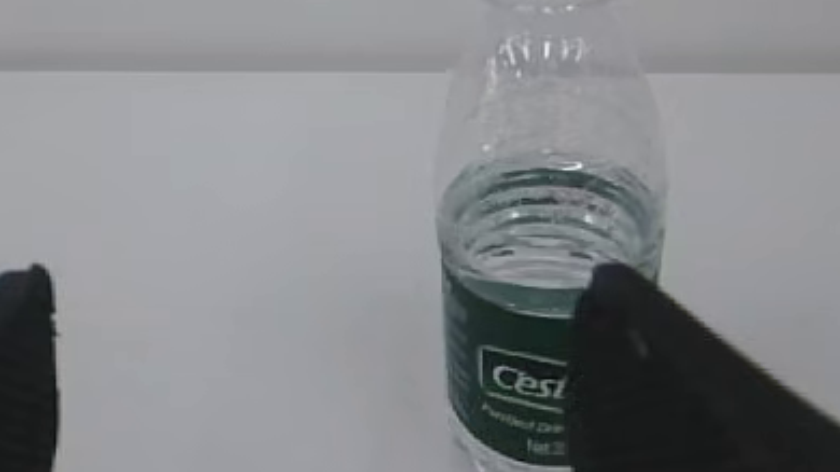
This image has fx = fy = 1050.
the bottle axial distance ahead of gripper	136 millimeters
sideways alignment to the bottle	65 millimeters to the right
